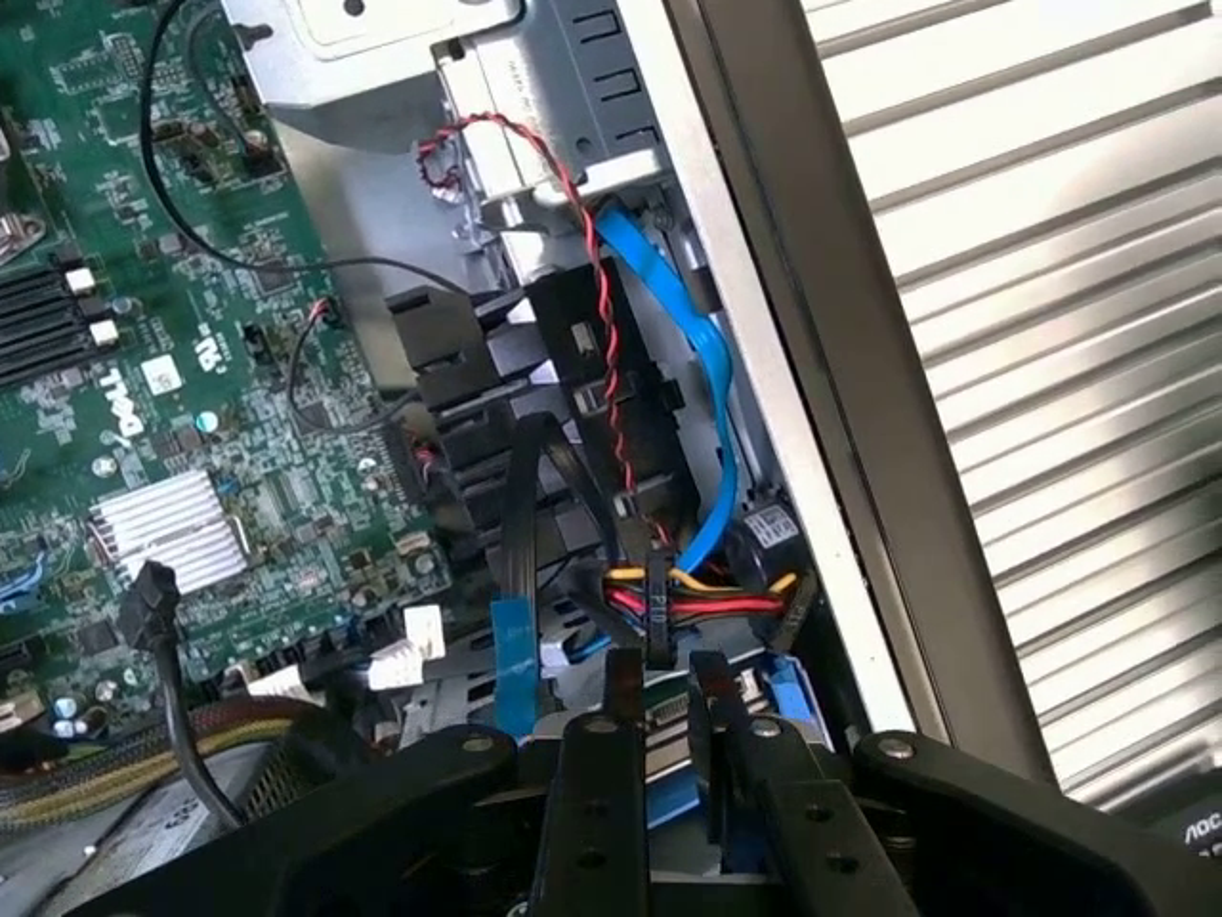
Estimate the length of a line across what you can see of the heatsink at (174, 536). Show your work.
Physical size ≈ 4.6 cm
Edge pixels: (109, 562), (225, 516)
Size in pixels = √((225 − 109)² + (562 − 516)²) = 125 px
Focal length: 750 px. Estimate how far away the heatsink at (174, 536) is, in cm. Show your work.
Depth = focal length × physical size / size in pixels = 750 × 4.6 / 125 = 27.6 cm
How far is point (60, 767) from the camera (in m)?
0.226
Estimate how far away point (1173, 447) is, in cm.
41.1
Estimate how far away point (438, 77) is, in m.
0.237
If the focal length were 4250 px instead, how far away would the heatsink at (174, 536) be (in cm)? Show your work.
Depth = focal length × physical size / size in pixels = 4250 × 4.6 / 125 = 156.4 cm
